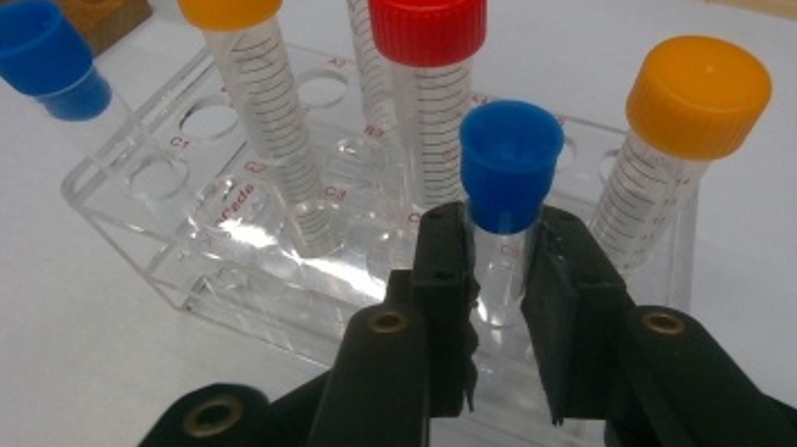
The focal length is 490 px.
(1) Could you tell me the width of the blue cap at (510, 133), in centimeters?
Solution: 1.2 cm
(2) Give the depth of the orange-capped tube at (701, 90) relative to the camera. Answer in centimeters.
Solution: 7.8 cm
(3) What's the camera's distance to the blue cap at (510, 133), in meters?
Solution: 0.067 m
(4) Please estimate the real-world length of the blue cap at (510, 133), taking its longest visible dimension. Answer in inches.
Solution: 0.8 in
